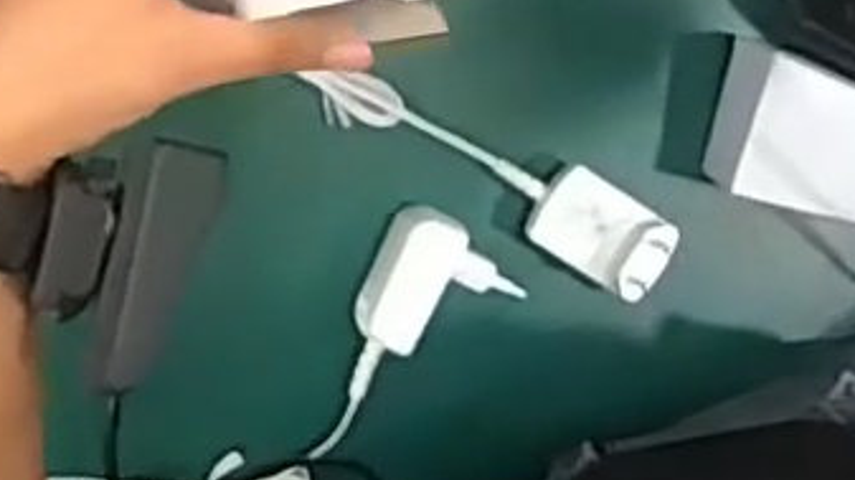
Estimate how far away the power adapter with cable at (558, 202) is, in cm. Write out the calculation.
Edge pixels: (311, 73), (653, 291)
Actual span: about 17.5 cm
Apparent span = sqrt((653 - 311)^2 + (291 - 73)^2) = 406 px
Focal length: about 1490 px
Depth = focal length * actual span / apparent span = 1490 * 17.5 / 406 = 64.2 cm
